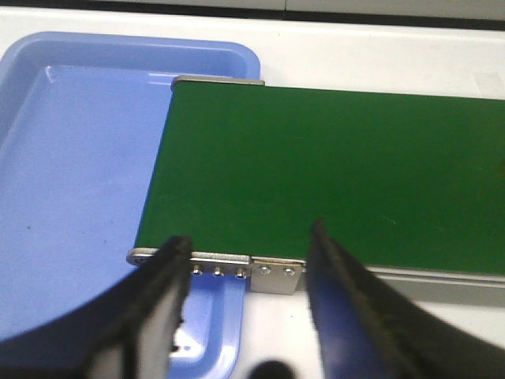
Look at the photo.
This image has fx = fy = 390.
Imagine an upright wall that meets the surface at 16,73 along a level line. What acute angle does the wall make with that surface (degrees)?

17°

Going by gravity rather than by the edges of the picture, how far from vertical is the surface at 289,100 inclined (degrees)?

90°

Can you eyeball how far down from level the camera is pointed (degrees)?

61°

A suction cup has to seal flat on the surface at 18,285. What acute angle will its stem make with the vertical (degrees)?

1°

